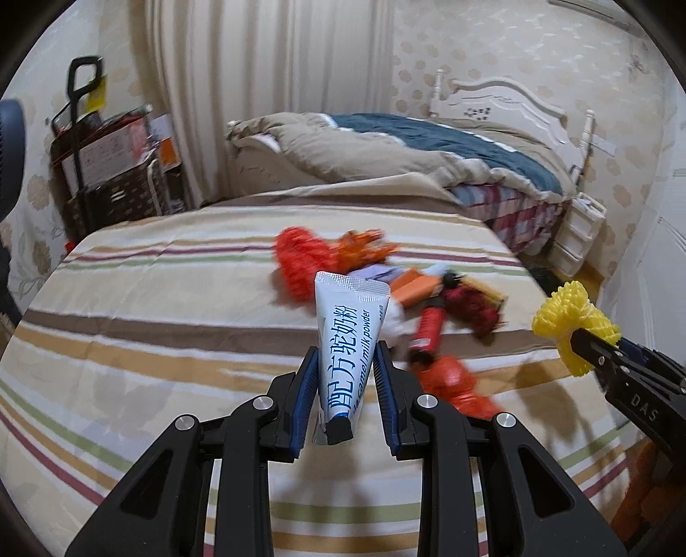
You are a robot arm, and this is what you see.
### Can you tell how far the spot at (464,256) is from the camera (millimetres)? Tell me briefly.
From the lens, the spot at (464,256) is about 310 millimetres away.

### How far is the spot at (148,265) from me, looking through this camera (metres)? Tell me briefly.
The z-distance from the camera to the spot at (148,265) is 0.268 metres.

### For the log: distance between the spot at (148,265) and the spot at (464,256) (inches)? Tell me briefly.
The distance of the spot at (148,265) from the spot at (464,256) is about 16.0 inches.

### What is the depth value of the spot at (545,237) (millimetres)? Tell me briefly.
In this image, the depth of the spot at (545,237) is roughly 1375 millimetres.

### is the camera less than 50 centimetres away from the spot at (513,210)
No

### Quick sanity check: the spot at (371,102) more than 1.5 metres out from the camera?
Yes

